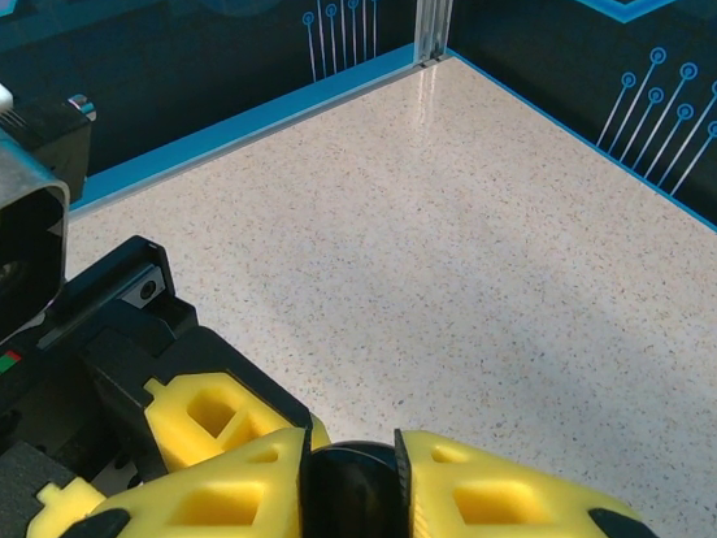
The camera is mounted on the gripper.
Is point (x=438, y=377) further back in the scene than point (x=213, y=406)?
=> yes
how far away is point (x=438, y=377) from point (x=304, y=484)
Measure in inches.
=> 15.9 inches
What depth would a depth sensor at the camera report for point (x=515, y=515), in inches?
=> 2.7 inches
Using depth, how far is point (x=703, y=112) from point (x=213, y=406), in inches?
=> 24.4 inches
What's the depth to point (x=61, y=34), in inches?
=> 20.8 inches
quick q: point (x=304, y=484) under 2 inches from the cam?
=> no
please estimate depth for point (x=26, y=86)
Measure in inches.
=> 21.3 inches
